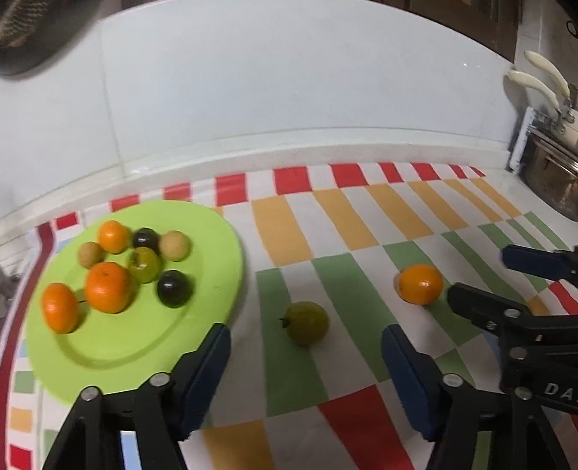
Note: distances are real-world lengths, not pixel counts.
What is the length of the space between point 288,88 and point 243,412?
1.029 feet

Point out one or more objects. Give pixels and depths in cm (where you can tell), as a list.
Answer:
- green plate (206, 243): 21.9 cm
- orange (421, 285): 16.9 cm
- metal pot (567, 183)
- green fruit (307, 323): 15.1 cm

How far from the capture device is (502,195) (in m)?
0.328

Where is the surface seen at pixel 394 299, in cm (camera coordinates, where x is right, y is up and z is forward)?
(8.0, -4.8, 18.6)

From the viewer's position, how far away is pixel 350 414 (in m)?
0.121

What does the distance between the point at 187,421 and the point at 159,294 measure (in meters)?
0.123

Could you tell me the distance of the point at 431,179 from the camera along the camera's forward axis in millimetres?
348

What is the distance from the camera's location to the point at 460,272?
0.205 metres

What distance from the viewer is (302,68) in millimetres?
266

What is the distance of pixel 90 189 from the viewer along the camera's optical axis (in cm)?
26.1

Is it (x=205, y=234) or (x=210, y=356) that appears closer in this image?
(x=210, y=356)

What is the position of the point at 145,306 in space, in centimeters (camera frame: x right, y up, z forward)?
(-11.2, -5.2, 17.8)

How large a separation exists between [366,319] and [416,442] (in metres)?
0.093

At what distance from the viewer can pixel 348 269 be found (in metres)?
0.212

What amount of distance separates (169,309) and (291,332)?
9.4 cm

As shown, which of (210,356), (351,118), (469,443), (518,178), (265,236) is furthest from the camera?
(518,178)

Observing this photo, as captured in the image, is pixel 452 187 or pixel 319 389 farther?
pixel 452 187

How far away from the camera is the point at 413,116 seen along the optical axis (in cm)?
33.9
